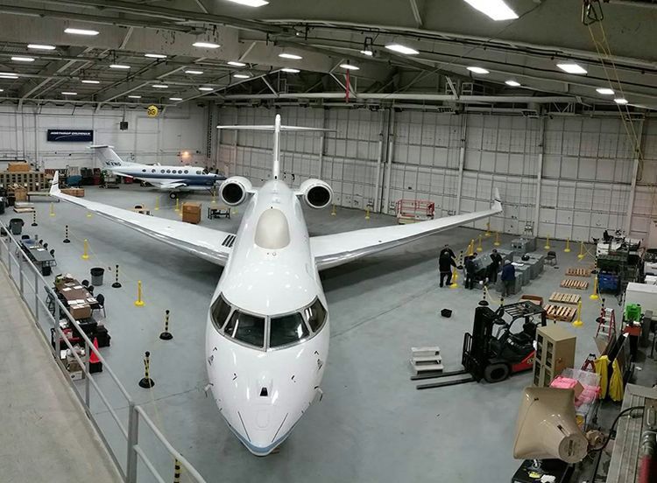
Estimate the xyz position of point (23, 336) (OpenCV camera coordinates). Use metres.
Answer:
(-4.16, 1.29, 7.66)

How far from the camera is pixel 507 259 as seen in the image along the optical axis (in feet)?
68.2

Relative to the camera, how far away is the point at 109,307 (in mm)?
15555

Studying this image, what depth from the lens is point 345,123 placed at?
36.2m

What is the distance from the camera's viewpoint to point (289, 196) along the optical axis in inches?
677

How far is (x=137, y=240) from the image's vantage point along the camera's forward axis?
23.6m

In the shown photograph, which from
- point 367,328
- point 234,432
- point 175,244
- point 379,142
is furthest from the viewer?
point 379,142

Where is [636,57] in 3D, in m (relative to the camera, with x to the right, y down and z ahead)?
(4.58, -2.74, 8.37)

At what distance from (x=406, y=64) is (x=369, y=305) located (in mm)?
8547

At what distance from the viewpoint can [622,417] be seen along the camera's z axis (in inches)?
290

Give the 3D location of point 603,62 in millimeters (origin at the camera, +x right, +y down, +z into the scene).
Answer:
(4861, -3171, 9953)

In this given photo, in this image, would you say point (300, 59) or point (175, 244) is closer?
point (175, 244)

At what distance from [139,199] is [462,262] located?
71.2ft

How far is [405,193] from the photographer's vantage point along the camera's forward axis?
3338 centimetres

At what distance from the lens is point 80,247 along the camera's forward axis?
72.0 ft

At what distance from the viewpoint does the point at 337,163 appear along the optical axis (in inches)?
1455

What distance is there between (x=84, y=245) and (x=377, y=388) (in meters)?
15.0

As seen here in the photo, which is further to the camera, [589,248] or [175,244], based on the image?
[589,248]

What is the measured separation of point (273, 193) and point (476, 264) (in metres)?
7.41

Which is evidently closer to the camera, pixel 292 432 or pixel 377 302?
pixel 292 432

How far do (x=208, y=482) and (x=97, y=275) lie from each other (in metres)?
10.5

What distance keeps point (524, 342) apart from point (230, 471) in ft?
24.7

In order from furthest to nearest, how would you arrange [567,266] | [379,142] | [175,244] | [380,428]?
1. [379,142]
2. [567,266]
3. [175,244]
4. [380,428]
